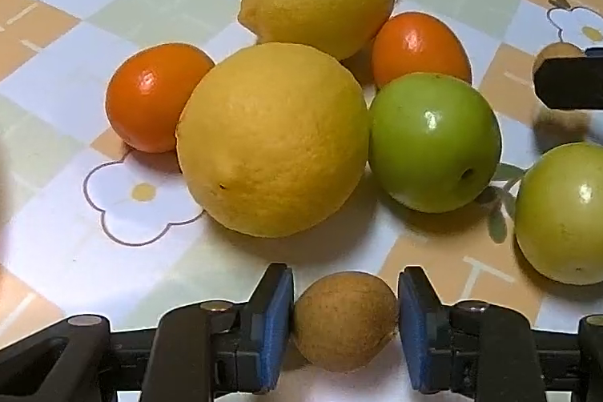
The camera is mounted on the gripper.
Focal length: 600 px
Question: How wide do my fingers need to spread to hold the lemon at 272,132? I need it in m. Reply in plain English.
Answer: About 0.059 m across.

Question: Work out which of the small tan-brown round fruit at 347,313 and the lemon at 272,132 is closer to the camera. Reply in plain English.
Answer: The small tan-brown round fruit, it seems.

